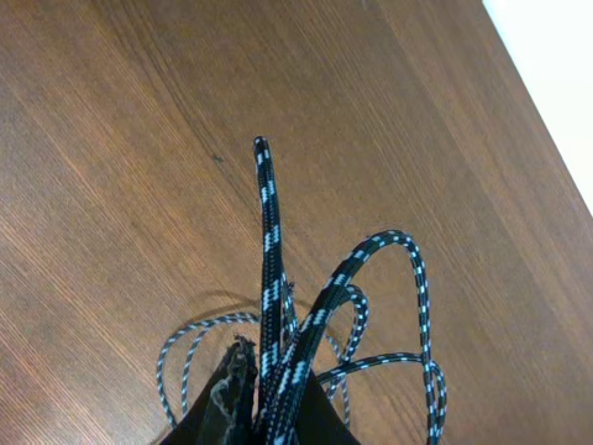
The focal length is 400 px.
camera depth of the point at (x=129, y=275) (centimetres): 36.2
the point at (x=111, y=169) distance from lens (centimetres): 35.7
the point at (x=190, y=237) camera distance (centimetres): 38.4
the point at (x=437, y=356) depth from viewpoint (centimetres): 49.7
